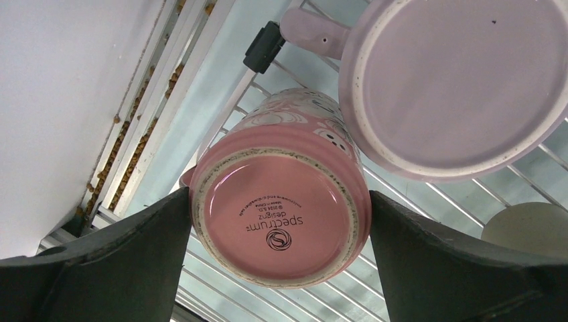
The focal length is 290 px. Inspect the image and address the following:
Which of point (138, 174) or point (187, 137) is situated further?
point (138, 174)

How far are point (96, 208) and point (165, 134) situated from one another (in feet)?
0.610

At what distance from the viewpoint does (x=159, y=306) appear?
10.1 centimetres

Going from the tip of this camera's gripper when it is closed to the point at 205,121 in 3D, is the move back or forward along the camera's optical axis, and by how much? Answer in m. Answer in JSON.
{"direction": "forward", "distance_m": 0.141}

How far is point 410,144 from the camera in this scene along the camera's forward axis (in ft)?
0.455

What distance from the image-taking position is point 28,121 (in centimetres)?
23.9

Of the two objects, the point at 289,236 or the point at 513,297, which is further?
the point at 289,236

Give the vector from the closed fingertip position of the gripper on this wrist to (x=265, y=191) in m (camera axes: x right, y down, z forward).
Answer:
(-0.007, -0.006, -0.031)

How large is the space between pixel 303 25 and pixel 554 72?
0.109 m

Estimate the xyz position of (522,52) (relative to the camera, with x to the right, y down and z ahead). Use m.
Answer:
(0.098, -0.045, 0.118)

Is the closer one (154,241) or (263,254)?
(154,241)

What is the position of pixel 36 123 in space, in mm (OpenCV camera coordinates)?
(-218, -33, 249)

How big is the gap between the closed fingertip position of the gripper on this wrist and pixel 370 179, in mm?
162

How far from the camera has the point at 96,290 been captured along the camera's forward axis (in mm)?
70

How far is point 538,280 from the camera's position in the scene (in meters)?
0.045

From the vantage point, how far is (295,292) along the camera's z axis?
36.1cm

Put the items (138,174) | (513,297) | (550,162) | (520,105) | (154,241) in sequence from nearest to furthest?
(513,297), (154,241), (520,105), (550,162), (138,174)

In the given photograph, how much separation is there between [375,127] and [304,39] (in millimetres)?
56

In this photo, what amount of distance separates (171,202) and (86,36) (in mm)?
209

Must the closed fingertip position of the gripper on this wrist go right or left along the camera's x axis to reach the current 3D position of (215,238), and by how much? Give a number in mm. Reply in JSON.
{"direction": "left", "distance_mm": 31}

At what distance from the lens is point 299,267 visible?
5.21 inches

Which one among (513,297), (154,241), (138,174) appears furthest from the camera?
(138,174)

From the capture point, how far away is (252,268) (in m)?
0.136

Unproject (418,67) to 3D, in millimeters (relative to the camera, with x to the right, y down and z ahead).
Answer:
(59, -42, 126)

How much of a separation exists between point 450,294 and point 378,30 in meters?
0.103

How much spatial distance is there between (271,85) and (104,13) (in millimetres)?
151

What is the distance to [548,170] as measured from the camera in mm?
257
